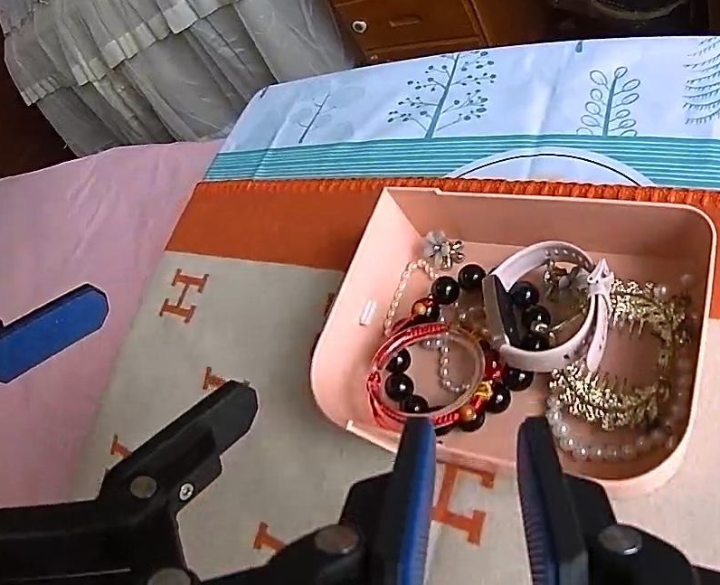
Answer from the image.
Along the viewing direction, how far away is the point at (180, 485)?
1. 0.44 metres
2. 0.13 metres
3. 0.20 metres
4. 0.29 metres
2. 0.13 metres
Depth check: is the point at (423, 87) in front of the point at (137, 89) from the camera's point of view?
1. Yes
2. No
1. Yes
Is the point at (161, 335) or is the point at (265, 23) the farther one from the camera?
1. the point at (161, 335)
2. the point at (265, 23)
2. the point at (265, 23)
